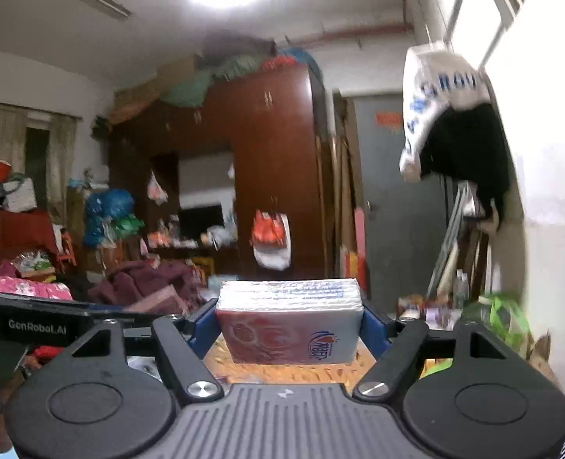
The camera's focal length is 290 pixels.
By my estimate, the point at (368,34) is 250 cm from the camera.
Of the two, the point at (104,89) and the point at (387,143), the one nearest the camera is the point at (387,143).
Of the two, the point at (247,111) and the point at (507,70), the one nearest the camera is the point at (507,70).
